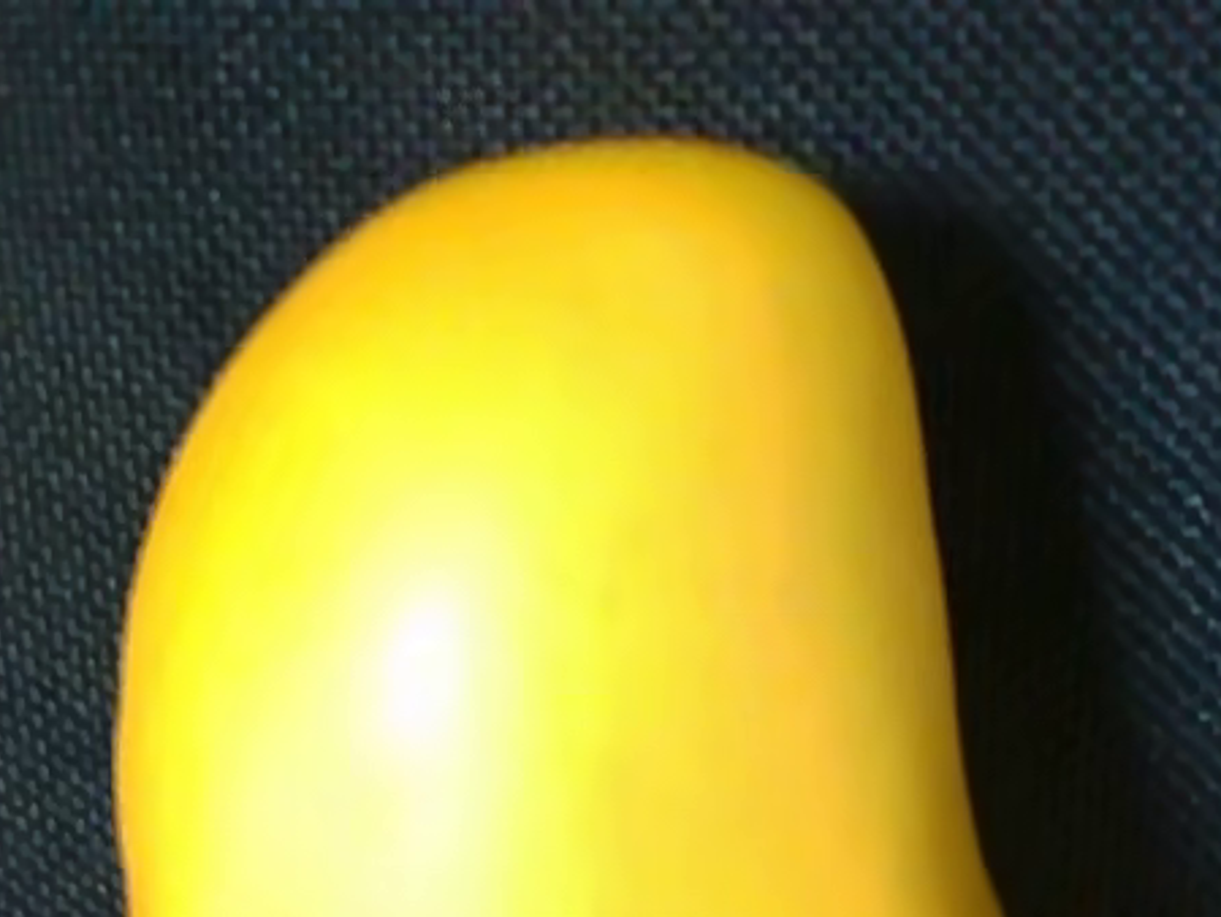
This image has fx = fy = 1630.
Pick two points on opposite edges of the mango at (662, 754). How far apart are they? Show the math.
Real span ≈ 5.6 cm
Opposite edges: (124, 862), (954, 697)
Span in the image = sqrt((954 - 124)^2 + (862 - 697)^2) = 846 px
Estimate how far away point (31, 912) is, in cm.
15.9
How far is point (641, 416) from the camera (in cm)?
9.8
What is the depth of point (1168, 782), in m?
0.145
